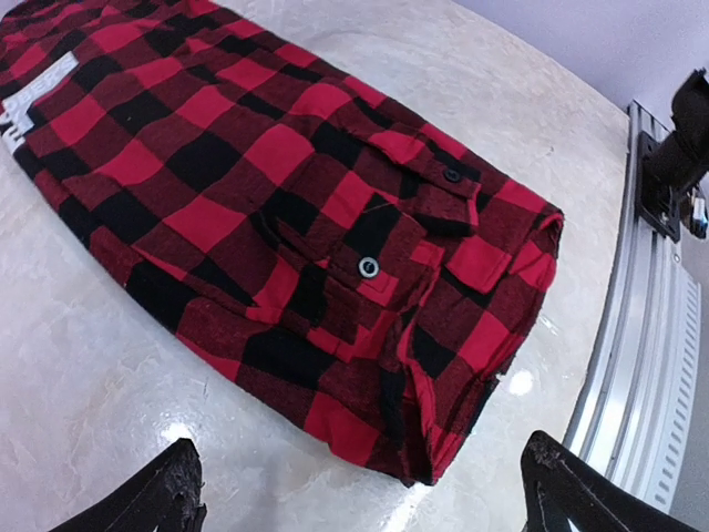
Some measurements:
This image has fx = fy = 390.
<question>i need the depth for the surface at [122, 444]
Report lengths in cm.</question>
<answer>About 16.1 centimeters.</answer>
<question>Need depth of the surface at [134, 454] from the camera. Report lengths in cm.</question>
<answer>About 16.0 centimeters.</answer>
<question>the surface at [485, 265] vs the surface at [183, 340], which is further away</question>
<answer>The surface at [485, 265].</answer>
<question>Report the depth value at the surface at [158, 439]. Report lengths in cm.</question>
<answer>About 16.7 centimeters.</answer>
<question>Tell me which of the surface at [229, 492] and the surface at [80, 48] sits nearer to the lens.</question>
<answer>The surface at [229, 492].</answer>
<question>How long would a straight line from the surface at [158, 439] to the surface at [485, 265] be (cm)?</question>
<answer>About 21.8 centimeters.</answer>
